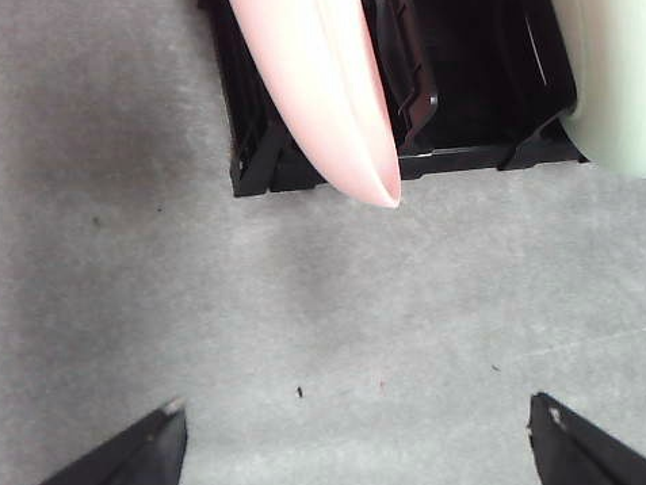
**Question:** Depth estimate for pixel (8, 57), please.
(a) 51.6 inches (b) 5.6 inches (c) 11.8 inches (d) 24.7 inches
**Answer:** (c)

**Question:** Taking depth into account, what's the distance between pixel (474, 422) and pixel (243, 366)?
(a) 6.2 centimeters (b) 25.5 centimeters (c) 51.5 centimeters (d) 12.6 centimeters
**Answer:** (d)

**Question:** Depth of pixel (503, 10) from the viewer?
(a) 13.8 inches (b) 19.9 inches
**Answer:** (a)

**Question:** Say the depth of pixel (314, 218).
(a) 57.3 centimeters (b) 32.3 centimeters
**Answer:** (b)

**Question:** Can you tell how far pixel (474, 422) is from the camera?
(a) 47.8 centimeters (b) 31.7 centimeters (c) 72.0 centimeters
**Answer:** (b)

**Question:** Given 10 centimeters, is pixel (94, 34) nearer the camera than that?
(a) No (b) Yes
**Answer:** (a)

